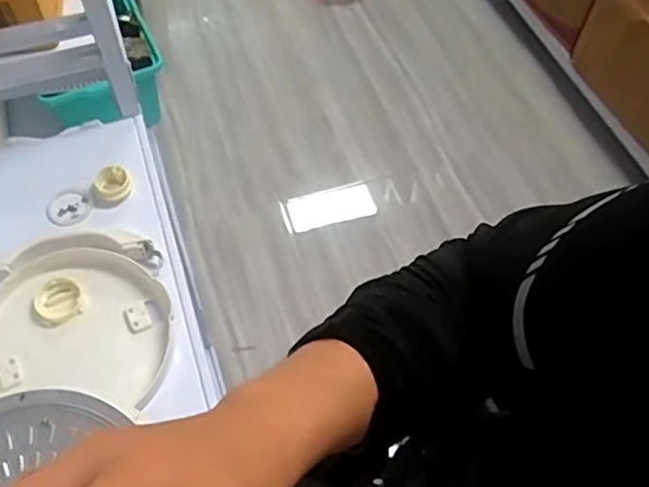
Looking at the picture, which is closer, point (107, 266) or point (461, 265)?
point (461, 265)

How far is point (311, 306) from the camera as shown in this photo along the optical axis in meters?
1.749

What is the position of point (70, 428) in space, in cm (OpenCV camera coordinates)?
(-17.6, 12.9, 43.4)

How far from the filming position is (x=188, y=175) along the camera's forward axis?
6.435 feet

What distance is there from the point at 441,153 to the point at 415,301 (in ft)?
5.853

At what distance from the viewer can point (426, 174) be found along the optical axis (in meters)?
2.170

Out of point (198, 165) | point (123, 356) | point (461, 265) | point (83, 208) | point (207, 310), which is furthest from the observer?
point (198, 165)

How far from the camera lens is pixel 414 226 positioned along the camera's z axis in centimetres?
183.0

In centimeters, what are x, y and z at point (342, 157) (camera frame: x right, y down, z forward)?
(5.9, -28.8, 217.1)

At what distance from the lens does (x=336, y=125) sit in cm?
214.6

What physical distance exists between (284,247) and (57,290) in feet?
3.857

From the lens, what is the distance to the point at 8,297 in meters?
0.676

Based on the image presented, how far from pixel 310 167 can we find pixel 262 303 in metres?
0.575

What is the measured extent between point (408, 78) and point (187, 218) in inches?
45.22

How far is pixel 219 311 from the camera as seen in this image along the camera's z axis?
5.822 feet

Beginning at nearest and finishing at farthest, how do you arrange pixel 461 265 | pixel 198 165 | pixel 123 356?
pixel 461 265
pixel 123 356
pixel 198 165

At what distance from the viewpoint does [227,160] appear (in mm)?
2041

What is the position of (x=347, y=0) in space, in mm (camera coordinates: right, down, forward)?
(90, -979, 2607)

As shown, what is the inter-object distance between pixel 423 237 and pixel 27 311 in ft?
4.161

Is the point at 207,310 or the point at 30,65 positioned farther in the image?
the point at 207,310

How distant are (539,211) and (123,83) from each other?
60.6 centimetres

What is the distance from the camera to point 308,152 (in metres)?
2.143
